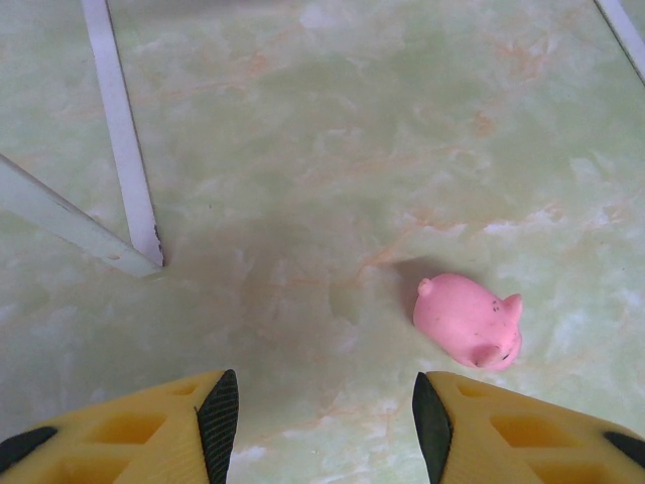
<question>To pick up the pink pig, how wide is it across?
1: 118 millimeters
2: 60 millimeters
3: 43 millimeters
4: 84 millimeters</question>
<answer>3</answer>
